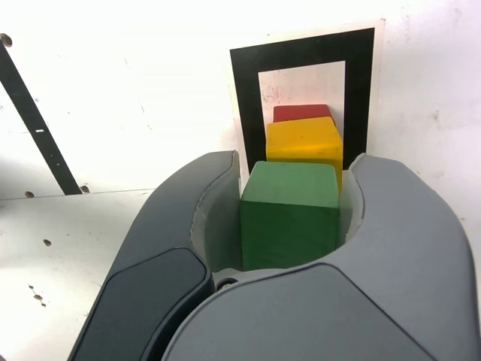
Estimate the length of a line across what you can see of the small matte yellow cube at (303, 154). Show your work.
Physical span ≈ 4.0 cm
Edges: (267, 154), (342, 154)
Span in the image = 342 - 267 = 75 px
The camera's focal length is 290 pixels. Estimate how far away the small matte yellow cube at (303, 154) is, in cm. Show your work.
Depth = focal length · physical span / span in the image = 290 · 4.0 / 75 = 15.5 cm
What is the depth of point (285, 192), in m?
0.12
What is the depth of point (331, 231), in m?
0.12
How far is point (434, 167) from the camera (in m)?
0.24
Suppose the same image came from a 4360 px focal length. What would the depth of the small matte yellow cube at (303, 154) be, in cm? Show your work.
Depth = focal length · physical span / span in the image = 4360 · 4.0 / 75 = 232.5 cm
